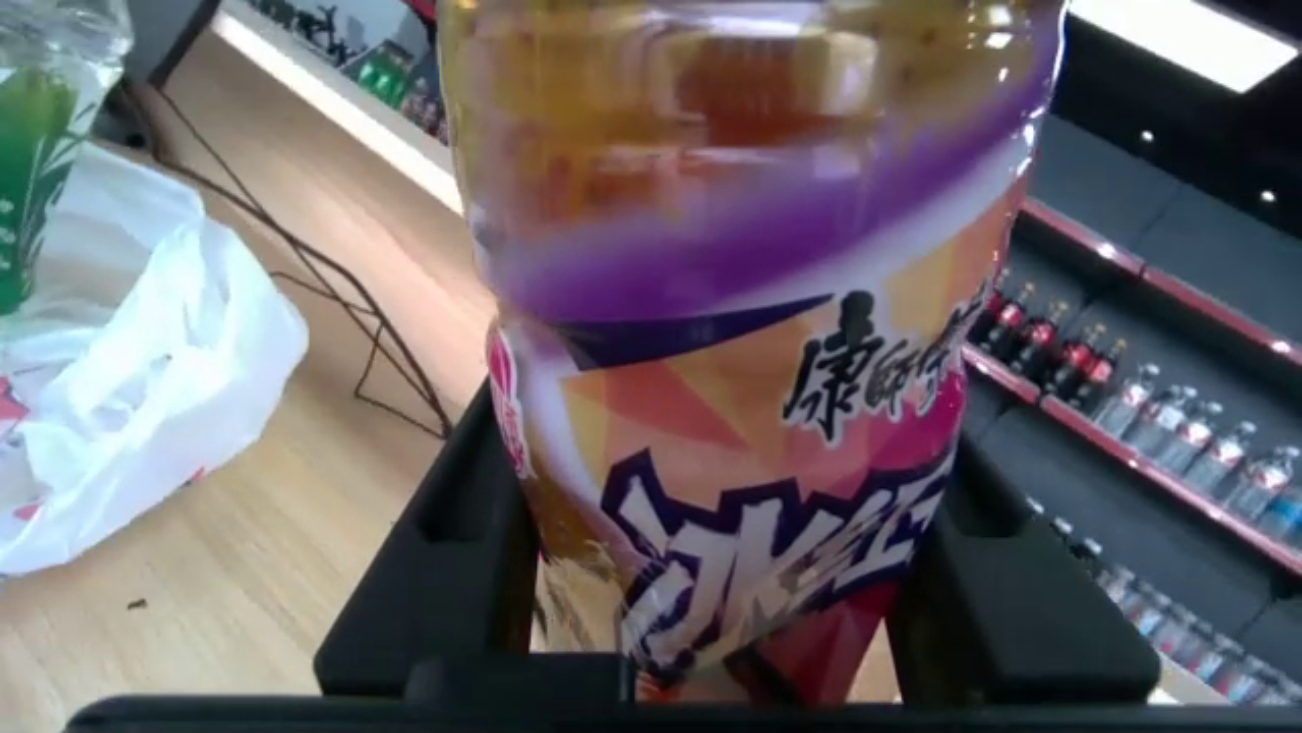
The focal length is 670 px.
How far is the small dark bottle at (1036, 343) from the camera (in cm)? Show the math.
Actual size ~ 21.8 cm
Edge pixels: (1024, 373), (1054, 302)
Size in the image = sqrt((1054 - 1024)**2 + (373 - 302)**2) = 77 px
Distance from the camera = focal length * actual size / size in the image = 670 * 21.8 / 77 = 189.7 cm
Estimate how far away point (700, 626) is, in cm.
8.0
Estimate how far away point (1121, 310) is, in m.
1.755
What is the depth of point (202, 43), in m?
0.635
